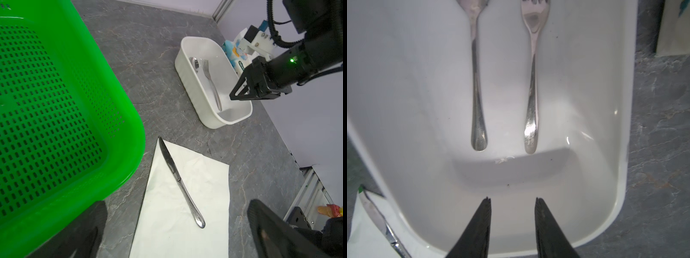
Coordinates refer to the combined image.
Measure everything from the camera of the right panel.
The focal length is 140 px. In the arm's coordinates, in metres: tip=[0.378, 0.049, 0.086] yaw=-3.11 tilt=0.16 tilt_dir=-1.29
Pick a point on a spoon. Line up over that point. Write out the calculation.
Spoon: pixel (477, 89)
Where the gripper would land: (513, 152)
Error right in the picture ≈ -0.035 m
Error up in the picture ≈ 0.064 m
Picture right, in the arm's axes = (cos(yaw), sin(yaw)) = (cos(-3.11), sin(-3.11)) = (-1.000, -0.032)
Picture up, in the arm's axes = (-sin(yaw), cos(yaw)) = (0.032, -1.000)
Move = error right × picture right + error up × picture up = -0.035 × (-1.000, -0.032) + 0.064 × (0.032, -1.000) = (0.037, -0.063) m
New position = tip + move = (0.378, 0.049) + (0.037, -0.063) = (0.415, -0.014) m
Distance to move = √(0.037² + (-0.063)²) = 0.073 m
Lined up before moving (within 0.02 m)? 0.073 ≥ 0.02, so no
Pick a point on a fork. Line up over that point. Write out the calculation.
Fork: pixel (531, 89)
Where the gripper would land: (513, 152)
Error right in the picture ≈ 0.018 m
Error up in the picture ≈ 0.064 m
Picture right, in the arm's axes = (cos(yaw), sin(yaw)) = (cos(-3.11), sin(-3.11)) = (-1.000, -0.032)
Picture up, in the arm's axes = (-sin(yaw), cos(yaw)) = (0.032, -1.000)
Move = error right × picture right + error up × picture up = 0.018 × (-1.000, -0.032) + 0.064 × (0.032, -1.000) = (-0.016, -0.065) m
New position = tip + move = (0.378, 0.049) + (-0.016, -0.065) = (0.362, -0.016) m
Distance to move = √((-0.016)² + (-0.065)²) = 0.067 m
Lined up before moving (within 0.02 m)? 0.067 ≥ 0.02, so no
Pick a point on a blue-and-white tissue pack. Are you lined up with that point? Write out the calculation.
Blue-and-white tissue pack: pixel (682, 22)
Where the gripper would land: (513, 152)
Error right in the picture ≈ 0.117 m
Error up in the picture ≈ 0.110 m
Picture right, in the arm's axes = (cos(yaw), sin(yaw)) = (cos(-3.11), sin(-3.11)) = (-1.000, -0.032)
Picture up, in the arm's axes = (-sin(yaw), cos(yaw)) = (0.032, -1.000)
Move = error right × picture right + error up × picture up = 0.117 × (-1.000, -0.032) + 0.110 × (0.032, -1.000) = (-0.113, -0.114) m
New position = tip + move = (0.378, 0.049) + (-0.113, -0.114) = (0.265, -0.065) m
Distance to move = √((-0.113)² + (-0.114)²) = 0.161 m
Lined up (within 0.02 m)? 0.161 ≥ 0.02, so no
